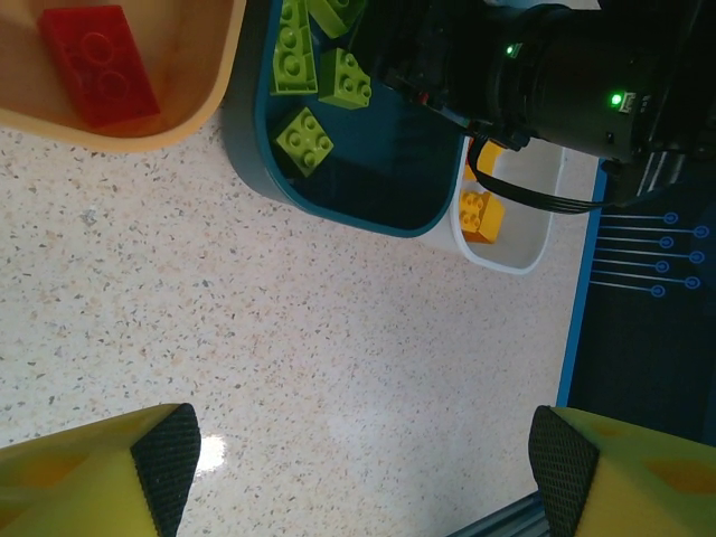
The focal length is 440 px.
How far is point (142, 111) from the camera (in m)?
0.207
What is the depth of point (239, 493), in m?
0.300
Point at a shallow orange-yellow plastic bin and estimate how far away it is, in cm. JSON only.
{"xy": [187, 38], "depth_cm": 22.0}
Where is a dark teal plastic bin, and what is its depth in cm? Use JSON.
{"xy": [386, 179], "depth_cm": 33.2}
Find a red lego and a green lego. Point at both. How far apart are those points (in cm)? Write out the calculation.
Red lego: at (91, 41), depth ≈ 19.2 cm
Green lego: at (302, 139), depth ≈ 27.3 cm
Difference in the image plane ≈ 8.6 cm
Depth difference = 27.3 - 19.2 = 8.1 cm
Straight-line distance = √(difference in the image plane² + depth difference²) = √(8.6² + 8.1²) = 11.8 cm
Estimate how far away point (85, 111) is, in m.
0.197
